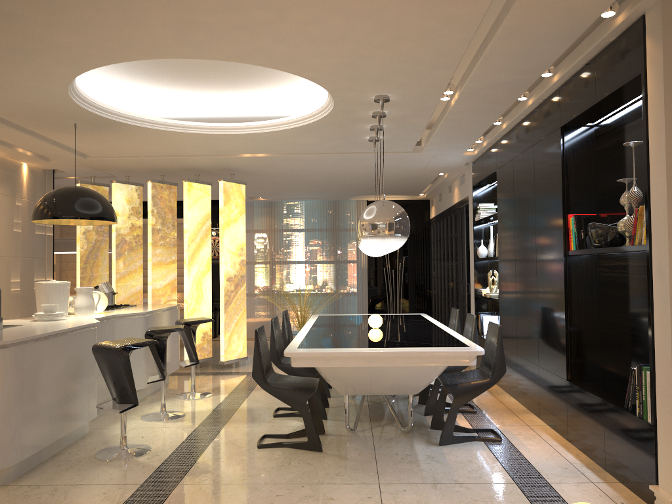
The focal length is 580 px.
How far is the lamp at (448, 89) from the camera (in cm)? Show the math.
Edge pixels: (450, 80), (441, 100)
Actual span ≈ 17.8 cm
Span in pixels = √((450 - 441)² + (100 - 80)²) = 22 px
Depth = focal length · actual span / span in pixels = 580 · 17.8 / 22 = 469.3 cm
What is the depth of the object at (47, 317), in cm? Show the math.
Edge pixels: (32, 317), (67, 315)
Actual span ≈ 28.8 cm
Span in pixels = √((67 - 32)² + (317 - 315)²) = 35 px
Depth = focal length · actual span / span in pixels = 580 · 28.8 / 35 = 477.3 cm
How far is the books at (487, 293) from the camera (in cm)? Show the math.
Edge pixels: (478, 291), (498, 293)
Actual span ≈ 25.8 cm
Span in pixels = √((498 - 478)² + (293 - 291)²) = 20 px
Depth = focal length · actual span / span in pixels = 580 · 25.8 / 20 = 748.2 cm
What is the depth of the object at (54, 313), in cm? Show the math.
Edge pixels: (33, 314), (66, 313)
Actual span ≈ 27.8 cm
Span in pixels = √((66 - 33)² + (314 - 313)²) = 33 px
Depth = focal length · actual span / span in pixels = 580 · 27.8 / 33 = 488.6 cm
